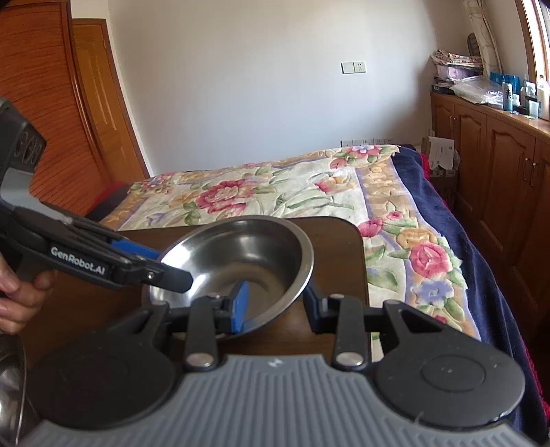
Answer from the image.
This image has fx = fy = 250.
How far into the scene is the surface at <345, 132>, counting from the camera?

179 centimeters

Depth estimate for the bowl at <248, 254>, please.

19 centimeters

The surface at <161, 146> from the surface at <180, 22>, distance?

115 centimeters

